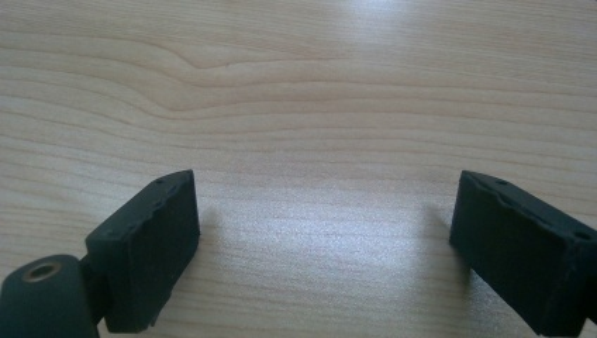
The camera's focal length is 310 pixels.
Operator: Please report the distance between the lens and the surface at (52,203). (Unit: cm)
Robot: 10.8cm
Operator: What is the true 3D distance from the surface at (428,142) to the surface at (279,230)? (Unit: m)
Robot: 0.067m
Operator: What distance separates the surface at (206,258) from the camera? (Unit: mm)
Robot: 99mm
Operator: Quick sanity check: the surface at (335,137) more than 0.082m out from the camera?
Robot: yep
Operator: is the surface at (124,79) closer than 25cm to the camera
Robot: yep
